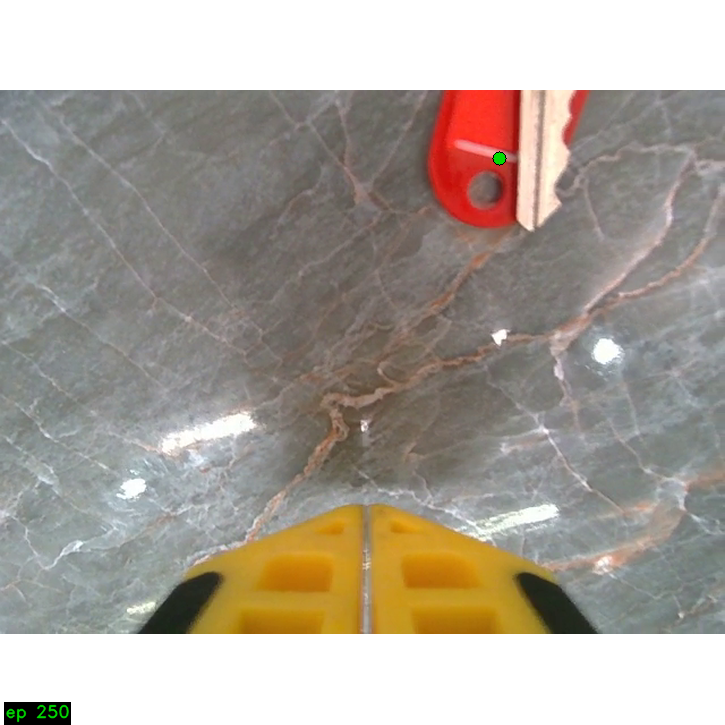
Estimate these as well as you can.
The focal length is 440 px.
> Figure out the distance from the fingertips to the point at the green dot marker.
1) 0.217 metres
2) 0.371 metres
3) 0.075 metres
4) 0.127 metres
3) 0.075 metres
